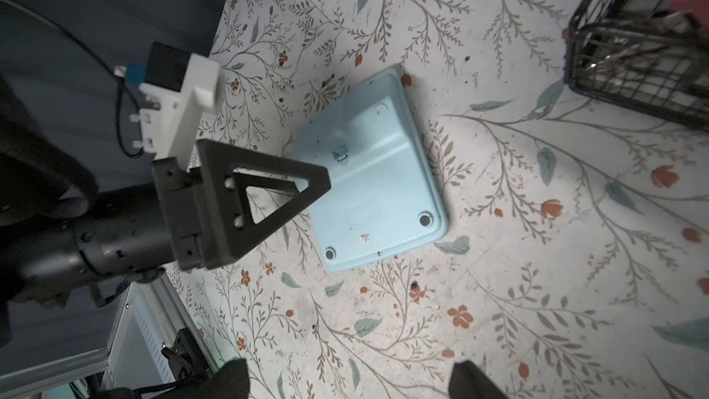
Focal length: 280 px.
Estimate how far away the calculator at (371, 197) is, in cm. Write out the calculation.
True size ≈ 13.3 cm
Endpoints: (341, 96), (389, 256)
Size in pixels = √((389 - 341)² + (256 - 96)²) = 167 px
Depth = focal length × true size / size in pixels = 280 × 13.3 / 167 = 22.3 cm
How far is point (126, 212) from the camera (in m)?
0.18
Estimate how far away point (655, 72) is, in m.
0.15
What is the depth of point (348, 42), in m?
0.27
